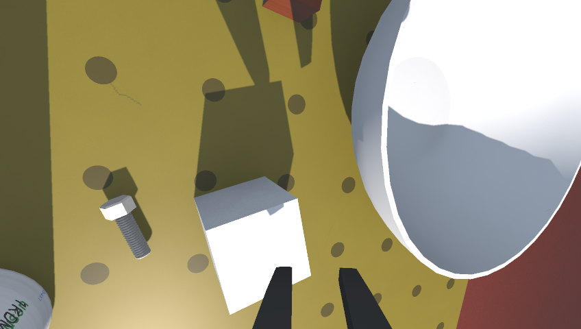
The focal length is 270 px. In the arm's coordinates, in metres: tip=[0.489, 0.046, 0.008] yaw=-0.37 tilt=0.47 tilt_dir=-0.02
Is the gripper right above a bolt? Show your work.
Bolt: at (126, 223)
Spot straight below the gripper: (291, 246)
Gap right in the picture ≈ -0.073 m
Gap up in the picture ≈ 0.009 m
Picture right, in the arm's axes = (cos(yaw), sin(yaw)) = (cos(-0.37), sin(-0.37)) = (0.932, -0.362)
Picture up, in the arm's axes = (-sin(yaw), cos(yaw)) = (0.362, 0.932)
Move = gap right · picture right + gap up · picture up = -0.073 · (0.932, -0.362) + 0.009 · (0.362, 0.932) = (-0.065, 0.035) m
Goal = tip + move = (0.489, 0.046) + (-0.065, 0.035) = (0.424, 0.081) m
Length of the move = √((-0.065)² + 0.035²) = 0.074 m
Lined up (within 0.02 m)? 0.074 ≥ 0.02, so no
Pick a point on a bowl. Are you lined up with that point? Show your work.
Bowl: at (469, 125)
Spot straight below the gripper: (291, 246)
Gap right in the picture ≈ 0.184 m
Gap up in the picture ≈ 0.054 m
Picture right, in the arm's axes = (cos(yaw), sin(yaw)) = (cos(-0.37), sin(-0.37)) = (0.932, -0.362)
Picture up, in the arm's axes = (-sin(yaw), cos(yaw)) = (0.362, 0.932)
Move = gap right · picture right + gap up · picture up = 0.184 · (0.932, -0.362) + 0.054 · (0.362, 0.932) = (0.191, -0.016) m
Goal = tip + move = (0.489, 0.046) + (0.191, -0.016) = (0.680, 0.030) m
Length of the move = √(0.191² + (-0.016)²) = 0.192 m
Lined up (within 0.02 m)? 0.192 ≥ 0.02, so no
